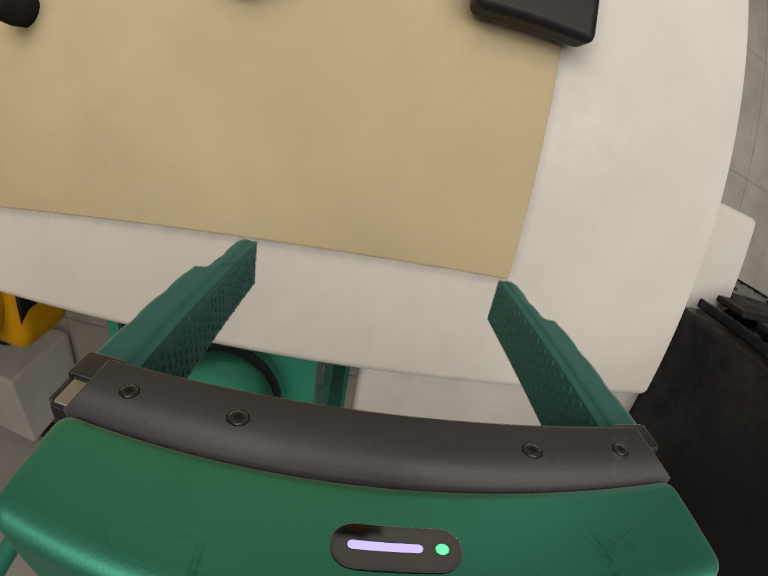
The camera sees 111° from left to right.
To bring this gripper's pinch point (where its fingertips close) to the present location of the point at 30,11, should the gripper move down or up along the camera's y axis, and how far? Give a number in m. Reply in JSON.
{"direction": "up", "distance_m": 0.386}

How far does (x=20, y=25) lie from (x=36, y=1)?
0.042 m

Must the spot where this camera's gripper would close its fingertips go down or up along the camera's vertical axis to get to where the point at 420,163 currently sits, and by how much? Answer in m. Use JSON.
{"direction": "up", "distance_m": 0.136}

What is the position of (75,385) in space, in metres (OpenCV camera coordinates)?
(-0.076, 0.024, 0.075)

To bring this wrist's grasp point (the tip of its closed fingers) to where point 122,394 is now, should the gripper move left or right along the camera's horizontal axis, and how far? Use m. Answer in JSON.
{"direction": "left", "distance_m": 0.048}

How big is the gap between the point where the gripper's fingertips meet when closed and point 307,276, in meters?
0.296

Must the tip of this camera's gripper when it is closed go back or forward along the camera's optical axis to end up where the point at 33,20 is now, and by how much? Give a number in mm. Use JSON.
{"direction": "forward", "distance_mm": 109}

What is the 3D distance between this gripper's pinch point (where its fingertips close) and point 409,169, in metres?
0.262

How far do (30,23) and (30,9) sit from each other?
0.026 meters

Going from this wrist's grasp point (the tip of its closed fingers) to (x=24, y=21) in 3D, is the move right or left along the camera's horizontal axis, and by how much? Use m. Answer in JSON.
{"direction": "left", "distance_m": 0.505}

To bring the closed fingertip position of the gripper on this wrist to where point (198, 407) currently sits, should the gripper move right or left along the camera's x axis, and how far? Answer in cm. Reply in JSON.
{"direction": "left", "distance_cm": 3.1}

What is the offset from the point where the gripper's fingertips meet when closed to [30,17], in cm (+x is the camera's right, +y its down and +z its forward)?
(-49.8, -38.1, 9.9)

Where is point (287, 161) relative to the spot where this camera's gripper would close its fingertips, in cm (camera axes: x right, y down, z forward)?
(-10.5, -14.0, 21.9)

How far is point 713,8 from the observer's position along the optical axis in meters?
0.334

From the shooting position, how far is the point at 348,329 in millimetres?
519

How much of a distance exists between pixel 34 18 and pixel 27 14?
1.9 cm

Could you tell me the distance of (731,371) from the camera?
0.495 metres

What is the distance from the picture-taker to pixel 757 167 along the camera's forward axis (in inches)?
47.64

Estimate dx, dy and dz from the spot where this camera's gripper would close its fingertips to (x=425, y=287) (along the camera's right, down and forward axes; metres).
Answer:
(0.056, 0.003, 0.289)

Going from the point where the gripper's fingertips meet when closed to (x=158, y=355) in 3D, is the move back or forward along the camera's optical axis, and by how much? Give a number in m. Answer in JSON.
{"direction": "back", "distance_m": 0.108}
